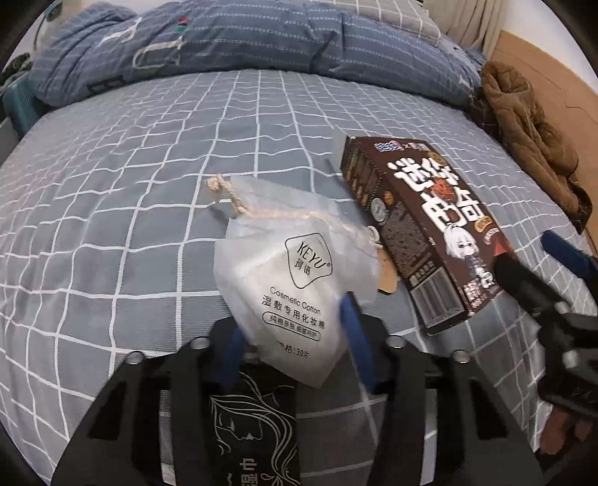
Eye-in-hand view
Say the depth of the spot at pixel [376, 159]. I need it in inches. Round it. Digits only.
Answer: 6
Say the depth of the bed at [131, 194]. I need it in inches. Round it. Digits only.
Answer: 6
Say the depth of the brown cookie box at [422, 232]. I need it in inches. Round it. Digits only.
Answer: 5
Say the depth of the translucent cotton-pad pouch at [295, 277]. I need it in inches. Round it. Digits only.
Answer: 4
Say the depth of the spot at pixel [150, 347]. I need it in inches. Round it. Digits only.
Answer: 4
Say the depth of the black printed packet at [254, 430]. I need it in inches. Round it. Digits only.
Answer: 3
